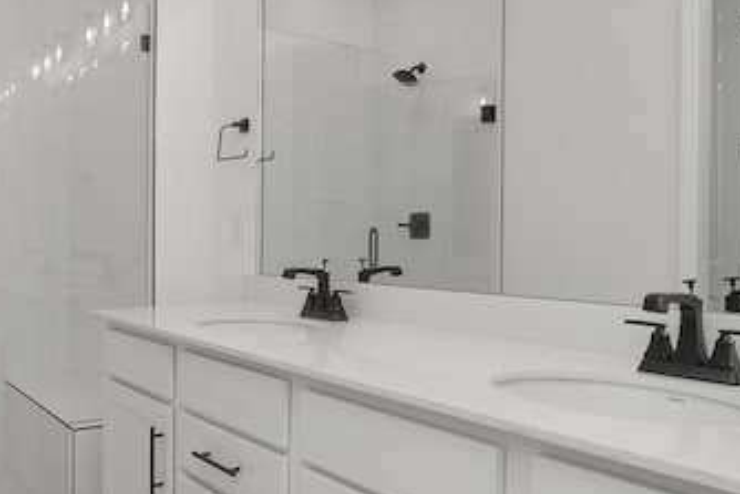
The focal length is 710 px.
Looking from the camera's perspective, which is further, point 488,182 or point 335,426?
point 488,182

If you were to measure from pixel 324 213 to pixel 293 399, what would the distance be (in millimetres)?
958

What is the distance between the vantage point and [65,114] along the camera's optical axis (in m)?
2.52

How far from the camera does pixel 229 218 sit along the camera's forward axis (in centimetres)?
257

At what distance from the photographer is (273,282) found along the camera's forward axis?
2.38m

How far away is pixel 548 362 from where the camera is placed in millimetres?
1433

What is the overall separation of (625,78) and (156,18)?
1.77m

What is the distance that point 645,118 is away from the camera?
147cm

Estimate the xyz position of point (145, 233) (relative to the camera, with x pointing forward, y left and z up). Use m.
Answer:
(2.57, 0.85, 0.05)

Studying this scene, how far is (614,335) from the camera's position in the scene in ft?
4.92

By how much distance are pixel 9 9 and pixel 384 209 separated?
1.60 m

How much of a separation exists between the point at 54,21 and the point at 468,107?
169 cm

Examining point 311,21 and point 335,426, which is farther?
point 311,21

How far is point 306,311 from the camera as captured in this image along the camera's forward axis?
6.76ft

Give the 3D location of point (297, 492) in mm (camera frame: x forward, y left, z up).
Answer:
(1350, 141, -462)

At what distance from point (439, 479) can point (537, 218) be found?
2.47ft

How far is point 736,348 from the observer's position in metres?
1.33

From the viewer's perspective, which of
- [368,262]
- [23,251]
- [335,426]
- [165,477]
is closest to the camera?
[335,426]

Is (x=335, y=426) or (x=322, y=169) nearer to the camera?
(x=335, y=426)

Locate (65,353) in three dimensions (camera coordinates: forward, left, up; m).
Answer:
(2.57, 1.16, -0.41)

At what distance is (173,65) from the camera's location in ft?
8.49

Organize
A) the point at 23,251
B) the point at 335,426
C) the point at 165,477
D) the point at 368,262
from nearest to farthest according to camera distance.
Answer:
the point at 335,426, the point at 165,477, the point at 368,262, the point at 23,251

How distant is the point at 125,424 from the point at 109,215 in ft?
3.30
